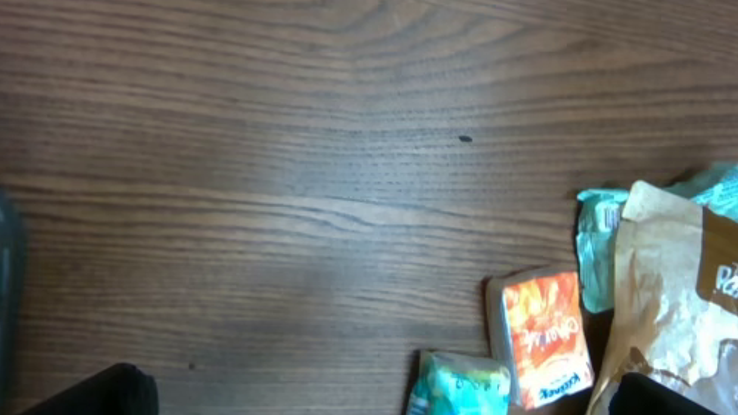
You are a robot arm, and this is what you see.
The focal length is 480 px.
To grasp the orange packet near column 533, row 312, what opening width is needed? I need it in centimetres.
Roughly 5.4cm

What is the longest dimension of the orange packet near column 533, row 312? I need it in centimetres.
Roughly 7.7cm

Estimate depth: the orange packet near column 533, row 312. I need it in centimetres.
Roughly 27.6cm

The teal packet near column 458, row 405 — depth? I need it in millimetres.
Roughly 257mm

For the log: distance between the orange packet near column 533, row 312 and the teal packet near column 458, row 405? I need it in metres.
Roughly 0.068m

